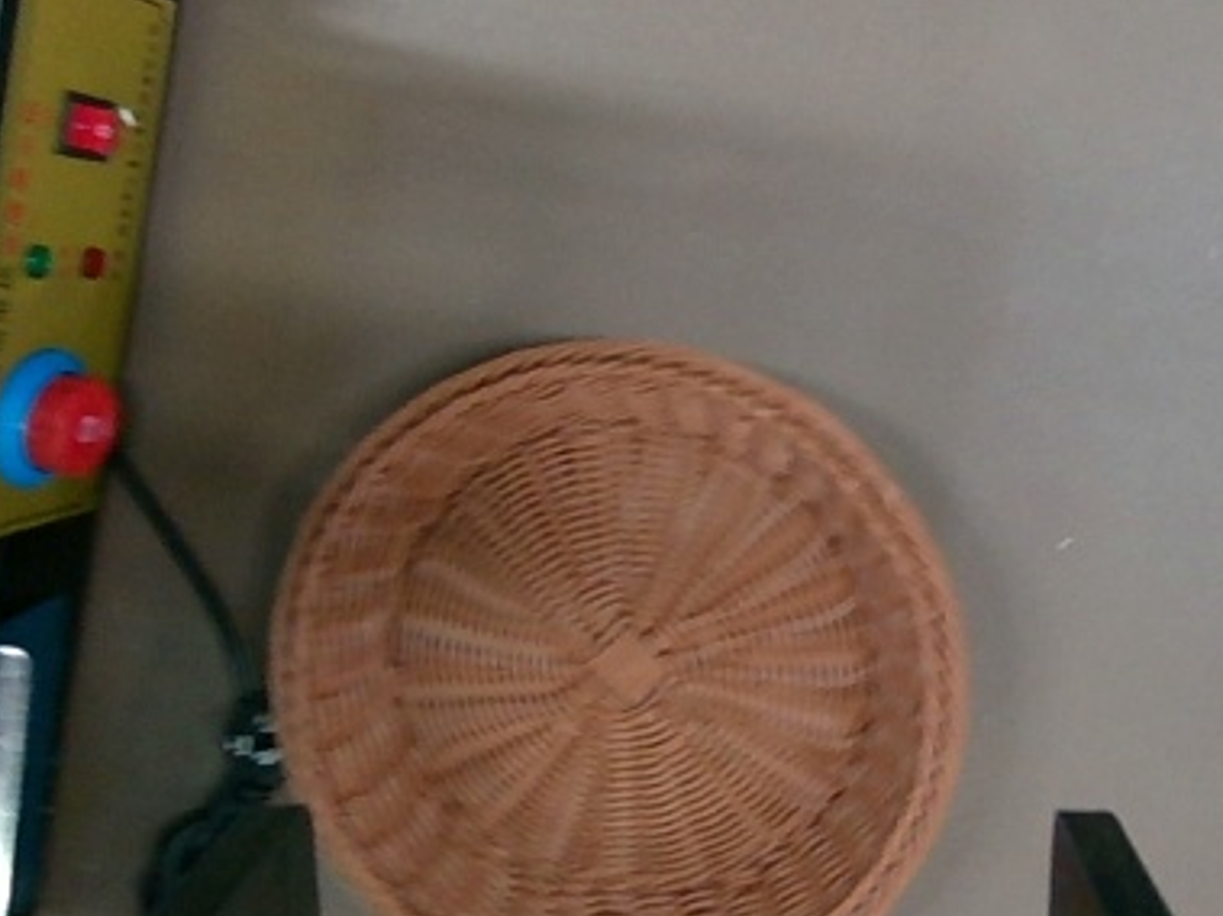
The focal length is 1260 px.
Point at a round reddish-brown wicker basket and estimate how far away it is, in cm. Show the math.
Position in the image: (617, 672)
Opposite edges: (272, 680), (963, 680)
Apparent size = 963 - 272 = 691 px
True size ≈ 29.2 cm
Distance from the camera = focal length * true size / apparent size = 1260 * 29.2 / 691 = 53.2 cm
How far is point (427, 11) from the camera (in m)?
0.556
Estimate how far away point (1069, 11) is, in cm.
53.8
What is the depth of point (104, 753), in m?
0.600
